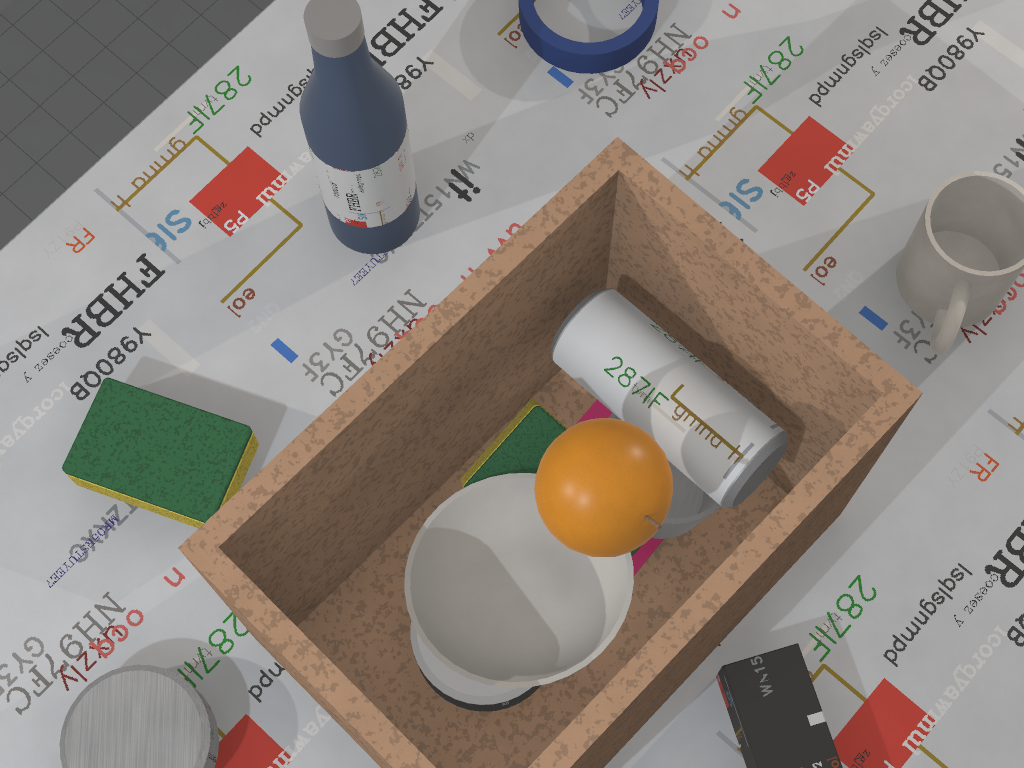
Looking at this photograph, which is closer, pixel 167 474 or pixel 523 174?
pixel 167 474

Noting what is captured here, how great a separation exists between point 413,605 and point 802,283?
36.6 cm

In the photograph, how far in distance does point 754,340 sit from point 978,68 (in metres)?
0.359

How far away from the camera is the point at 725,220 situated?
3.416 ft

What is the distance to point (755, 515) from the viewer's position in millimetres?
970

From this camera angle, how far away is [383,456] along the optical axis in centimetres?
84.4

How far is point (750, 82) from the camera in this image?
3.531ft

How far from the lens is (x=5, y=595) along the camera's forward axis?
0.962 m

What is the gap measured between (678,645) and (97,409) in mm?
420

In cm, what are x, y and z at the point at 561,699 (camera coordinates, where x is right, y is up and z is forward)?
(2.9, -18.4, 93.4)

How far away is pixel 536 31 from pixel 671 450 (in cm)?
34.7

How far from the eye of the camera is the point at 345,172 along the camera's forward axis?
931 millimetres

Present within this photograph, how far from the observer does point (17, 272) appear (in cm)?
103.5

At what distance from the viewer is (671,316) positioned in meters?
0.903

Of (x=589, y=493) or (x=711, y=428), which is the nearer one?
(x=589, y=493)

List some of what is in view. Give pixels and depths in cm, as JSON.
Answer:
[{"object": "bowl", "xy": [510, 589], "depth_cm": 82.9}, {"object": "can", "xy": [669, 396], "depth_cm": 85.3}]

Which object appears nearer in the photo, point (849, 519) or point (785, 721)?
point (785, 721)

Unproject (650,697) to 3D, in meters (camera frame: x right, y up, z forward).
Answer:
(0.069, -0.157, 0.798)
